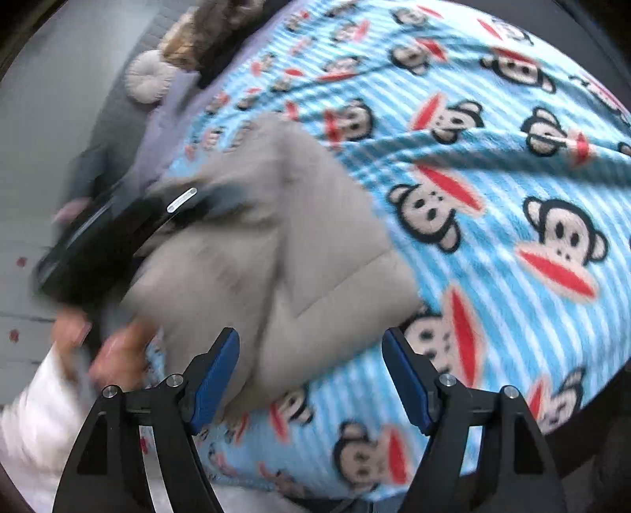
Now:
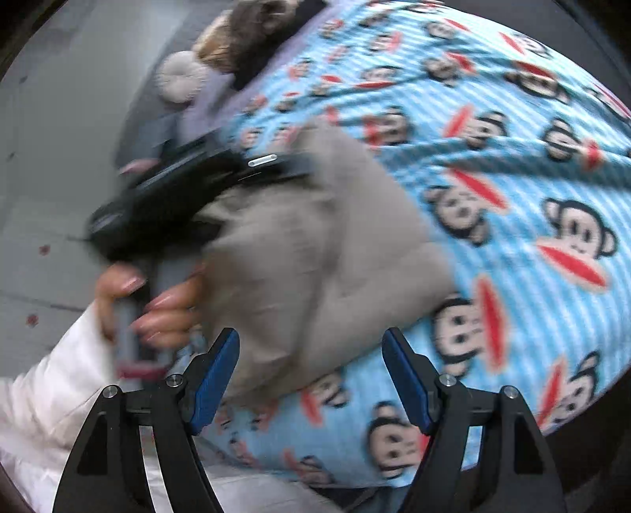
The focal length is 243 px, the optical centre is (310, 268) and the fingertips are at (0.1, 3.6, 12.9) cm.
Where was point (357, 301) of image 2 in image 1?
[313, 320]
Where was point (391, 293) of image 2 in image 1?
[350, 311]
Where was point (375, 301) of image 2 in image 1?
[333, 319]
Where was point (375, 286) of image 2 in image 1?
[331, 304]
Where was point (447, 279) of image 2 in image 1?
[412, 293]
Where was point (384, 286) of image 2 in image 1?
[341, 303]
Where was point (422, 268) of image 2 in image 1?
[383, 283]
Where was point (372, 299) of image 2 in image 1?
[327, 316]
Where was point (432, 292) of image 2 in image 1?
[394, 310]
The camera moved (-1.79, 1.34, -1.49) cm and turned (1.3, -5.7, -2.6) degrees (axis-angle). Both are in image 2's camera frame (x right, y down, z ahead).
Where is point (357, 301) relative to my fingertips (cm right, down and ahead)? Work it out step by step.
In image 1: (313, 320)
Lens distortion: small
With the camera's turn undone = (313, 320) rotated by (-1.3, 5.7, 2.6) degrees = (335, 327)
Shift in y = 327 - 301 = 26 px
Pixels from centre = 327 - 268 = 59 px
Depth = (focal length * move down - pixels from centre * move ahead) / shift = (243 * 1.34 - 59 * (-1.49)) / 26 = (325.62 - (-87.91)) / 26 = 413.53 / 26 = 15.9 cm
Right of the camera = (x - centre x) * depth / focal length = (357 - 310) * 15.9 / 243 = 3.1 cm
Down from the camera = (y - centre y) * depth / focal length = (301 - 268) * 15.9 / 243 = 2.2 cm
From the fingertips = (right, down, depth) - fingertips = (3.1, 2.2, 15.9) - (0.1, 3.6, 12.9) = (3.0, -1.4, 3.0) cm
Between the fingers? no
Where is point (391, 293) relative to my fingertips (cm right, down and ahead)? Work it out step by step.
In image 1: (350, 311)
Lens distortion: small
With the camera's turn undone = (350, 311) rotated by (-1.3, 5.7, 2.6) degrees = (373, 320)
Shift in y = 320 - 293 = 27 px
Pixels from centre = 320 - 268 = 52 px
Depth = (focal length * move down - pixels from centre * move ahead) / shift = (243 * 1.34 - 52 * (-1.49)) / 27 = (325.62 - (-77.48)) / 27 = 403.1 / 27 = 14.9 cm
Right of the camera ~ 5.2 cm
Down from the camera ~ 1.6 cm
From the fingertips = (right, down, depth) - fingertips = (5.2, 1.6, 14.9) - (0.1, 3.6, 12.9) = (5.1, -2.0, 2.0) cm
Between the fingers? no
